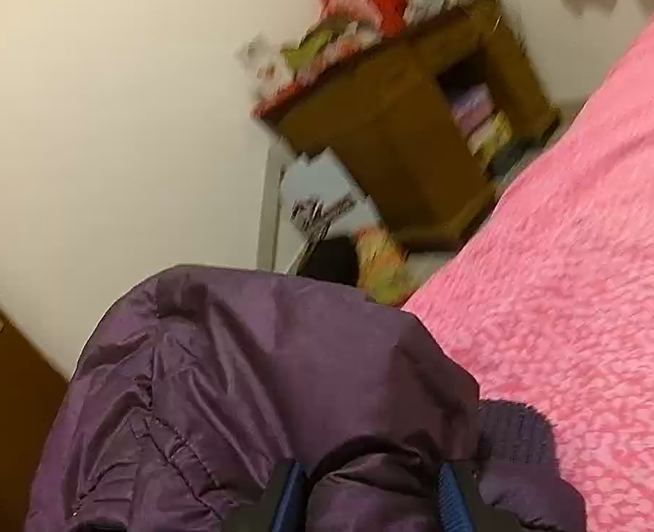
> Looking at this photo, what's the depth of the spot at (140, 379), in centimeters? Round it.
Around 14 cm.
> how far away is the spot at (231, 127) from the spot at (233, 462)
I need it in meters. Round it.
Estimated: 1.56 m.
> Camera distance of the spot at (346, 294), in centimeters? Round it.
14 cm from the camera.
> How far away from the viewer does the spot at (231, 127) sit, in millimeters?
I'd say 1535 mm.
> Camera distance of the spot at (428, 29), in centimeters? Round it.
Estimated at 138 cm.
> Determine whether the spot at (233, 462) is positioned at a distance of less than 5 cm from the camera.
No
